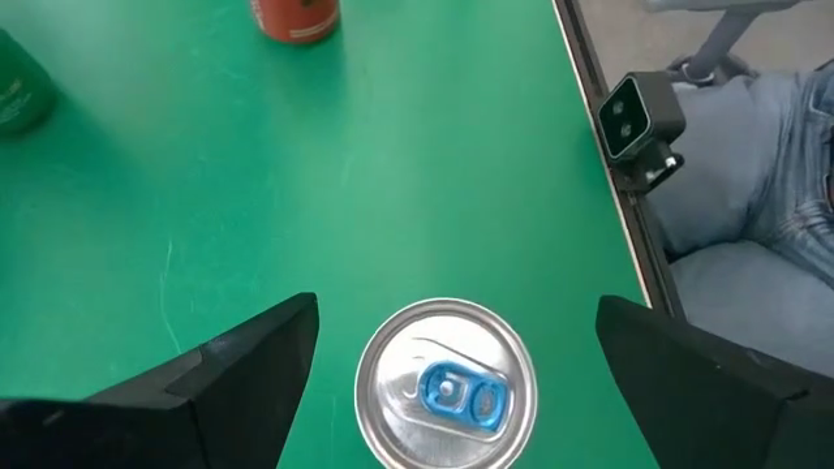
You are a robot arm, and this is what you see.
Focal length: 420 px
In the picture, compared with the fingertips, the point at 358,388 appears lower.
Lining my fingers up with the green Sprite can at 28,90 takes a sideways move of 26 cm left.
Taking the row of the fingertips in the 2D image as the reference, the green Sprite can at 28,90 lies above it.
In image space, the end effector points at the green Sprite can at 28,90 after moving up.
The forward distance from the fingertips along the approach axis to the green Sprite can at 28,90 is 19 cm.
